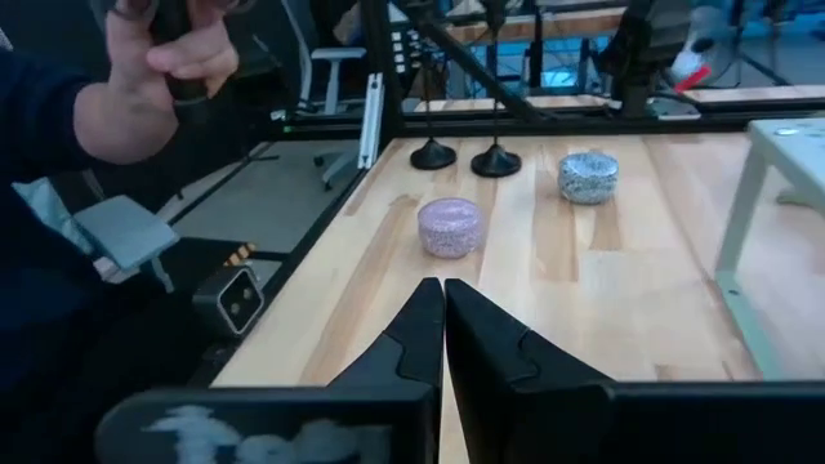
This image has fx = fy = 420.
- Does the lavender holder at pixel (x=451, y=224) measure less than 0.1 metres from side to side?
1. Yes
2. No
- 1
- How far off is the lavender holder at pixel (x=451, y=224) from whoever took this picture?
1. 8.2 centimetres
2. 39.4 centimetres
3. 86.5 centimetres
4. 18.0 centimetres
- 2
